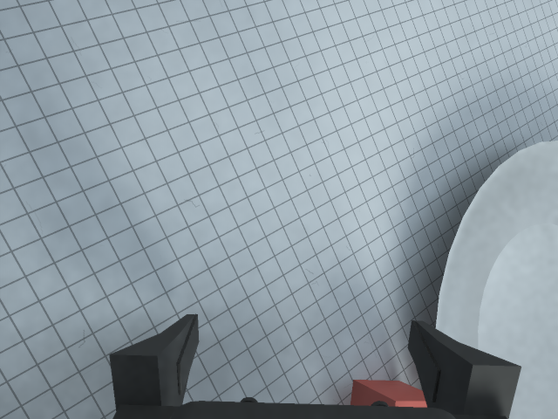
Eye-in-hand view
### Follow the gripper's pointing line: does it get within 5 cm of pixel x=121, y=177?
No

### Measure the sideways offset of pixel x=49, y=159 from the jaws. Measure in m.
Left 0.094 m

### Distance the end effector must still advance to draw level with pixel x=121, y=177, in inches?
~0.8 in

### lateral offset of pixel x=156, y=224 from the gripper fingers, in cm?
Left 5.9 cm

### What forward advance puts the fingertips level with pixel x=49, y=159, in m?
~0.012 m

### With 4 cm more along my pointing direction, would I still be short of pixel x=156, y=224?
No

